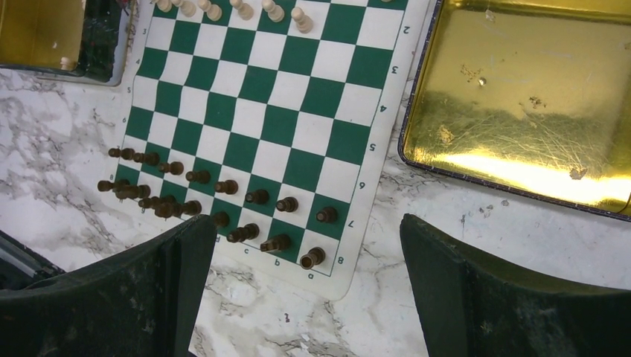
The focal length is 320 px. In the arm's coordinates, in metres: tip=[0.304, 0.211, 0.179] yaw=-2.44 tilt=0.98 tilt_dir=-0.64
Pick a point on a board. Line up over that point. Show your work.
Board: at (261, 102)
Where the gripper would land: (367, 212)
Gap right in the image: about -0.108 m
Gap up in the image: about 0.114 m
Image right, in the arm's axes = (cos(yaw), sin(yaw)) = (cos(-2.44), sin(-2.44)) = (-0.764, -0.645)
Image up, in the arm's axes = (-sin(yaw), cos(yaw)) = (0.645, -0.764)
Move = gap right * image right + gap up * image up = -0.108 * (-0.764, -0.645) + 0.114 * (0.645, -0.764) = (0.156, -0.017) m
Goal = tip + move = (0.304, 0.211) + (0.156, -0.017) = (0.460, 0.194) m
Length of the move = sqrt(0.156^2 + (-0.017)^2) = 0.157 m
Lined up to begin with (within 0.02 m)? 0.157 >= 0.02, so no
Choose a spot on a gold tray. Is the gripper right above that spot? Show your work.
Gold tray: at (518, 123)
Where the gripper would land: (367, 212)
Gap right in the image: about 0.126 m
Gap up in the image: about 0.073 m
Image right, in the arm's axes = (cos(yaw), sin(yaw)) = (cos(-2.44), sin(-2.44)) = (-0.764, -0.645)
Image up, in the arm's axes = (-sin(yaw), cos(yaw)) = (0.645, -0.764)
Move = gap right * image right + gap up * image up = 0.126 * (-0.764, -0.645) + 0.073 * (0.645, -0.764) = (-0.049, -0.137) m
Goal = tip + move = (0.304, 0.211) + (-0.049, -0.137) = (0.255, 0.074) m
Length of the move = sqrt((-0.049)^2 + (-0.137)^2) = 0.145 m
Lined up (within 0.02 m)? 0.145 >= 0.02, so no
